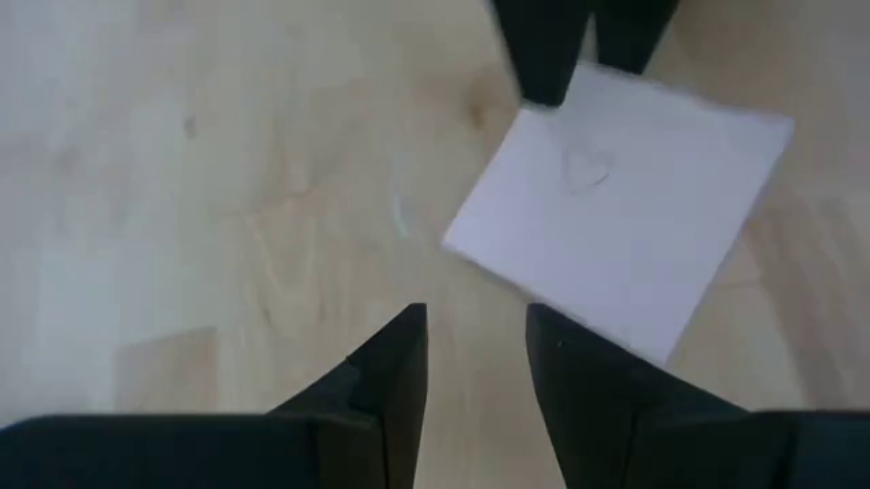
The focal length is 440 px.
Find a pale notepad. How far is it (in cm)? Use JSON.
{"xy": [612, 246], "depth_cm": 13.8}
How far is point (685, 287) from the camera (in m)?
0.130
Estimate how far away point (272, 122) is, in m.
0.185
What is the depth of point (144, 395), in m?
0.172
